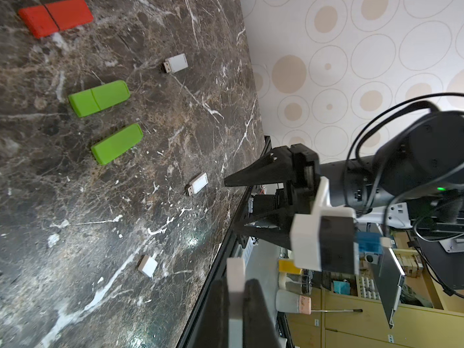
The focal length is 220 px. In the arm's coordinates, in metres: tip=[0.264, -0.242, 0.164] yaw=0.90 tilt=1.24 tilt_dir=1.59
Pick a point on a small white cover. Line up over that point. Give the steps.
Small white cover: pixel (235, 271)
Going straight down, the gripper lands at: (36, 259)
Gap right in the picture ≈ -0.003 m
Gap up in the picture ≈ 0.009 m, after correcting for the viewing angle (in raw pixels, the point is below the landing spot)
Picture right, in the arm's axes = (cos(yaw), sin(yaw)) = (cos(0.90), sin(0.90)) = (0.622, 0.783)
Picture up, in the arm's axes = (-sin(yaw), cos(yaw)) = (-0.783, 0.622)
Move = gap right × picture right + gap up × picture up = -0.003 × (0.622, 0.783) + 0.009 × (-0.783, 0.622) = (-0.009, 0.003) m
New position = tip + move = (0.264, -0.242) + (-0.009, 0.003) = (0.255, -0.239) m
Distance to move = √((-0.009)² + 0.003²) = 0.009 m
Lined up before moving (within 0.02 m)? 0.009 < 0.02, so yes
